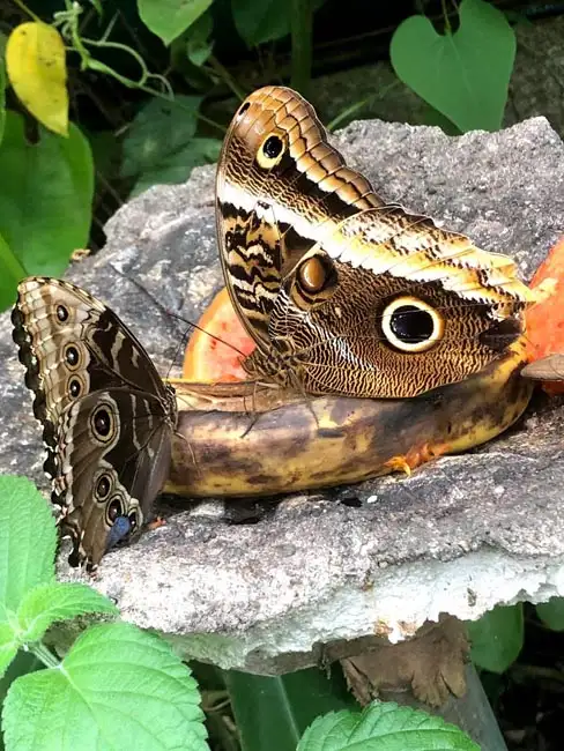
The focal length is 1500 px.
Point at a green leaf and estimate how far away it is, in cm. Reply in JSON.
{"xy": [383, 730], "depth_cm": 54.2}
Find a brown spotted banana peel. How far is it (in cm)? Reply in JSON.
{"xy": [332, 432], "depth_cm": 54.3}
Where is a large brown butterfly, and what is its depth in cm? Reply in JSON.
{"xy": [348, 267], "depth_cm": 56.6}
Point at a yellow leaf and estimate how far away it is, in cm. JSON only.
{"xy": [39, 73], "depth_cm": 83.1}
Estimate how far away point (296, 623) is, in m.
0.50
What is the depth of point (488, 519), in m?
0.50
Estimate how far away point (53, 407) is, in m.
0.55
